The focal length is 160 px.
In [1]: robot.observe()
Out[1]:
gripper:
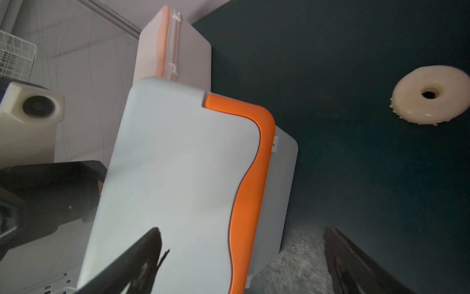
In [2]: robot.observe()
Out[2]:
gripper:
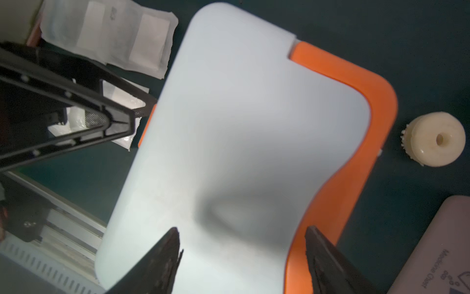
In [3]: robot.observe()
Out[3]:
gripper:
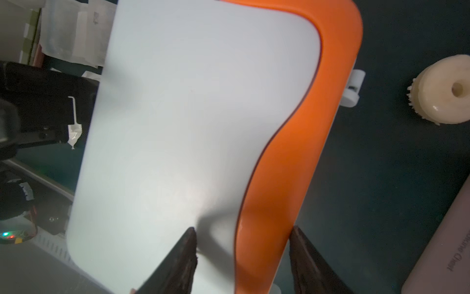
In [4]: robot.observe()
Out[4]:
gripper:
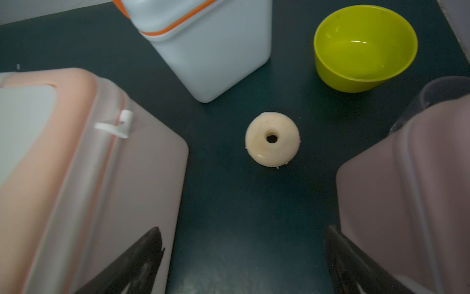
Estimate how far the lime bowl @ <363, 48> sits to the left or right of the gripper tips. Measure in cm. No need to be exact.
18 right
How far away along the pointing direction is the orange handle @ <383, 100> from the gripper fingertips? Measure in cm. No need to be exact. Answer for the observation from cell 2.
4
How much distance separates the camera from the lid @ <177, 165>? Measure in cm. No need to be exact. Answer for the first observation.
17
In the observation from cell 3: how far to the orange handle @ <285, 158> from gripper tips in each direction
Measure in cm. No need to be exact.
2 right; 5 up; 1 forward
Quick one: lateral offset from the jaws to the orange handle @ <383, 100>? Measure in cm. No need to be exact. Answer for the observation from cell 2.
9 right
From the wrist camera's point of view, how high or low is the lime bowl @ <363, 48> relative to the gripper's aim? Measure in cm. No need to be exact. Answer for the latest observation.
10 up
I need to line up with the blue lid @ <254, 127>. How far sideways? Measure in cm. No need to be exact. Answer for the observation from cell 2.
1 right
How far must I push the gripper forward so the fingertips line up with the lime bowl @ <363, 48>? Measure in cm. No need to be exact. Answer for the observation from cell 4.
22
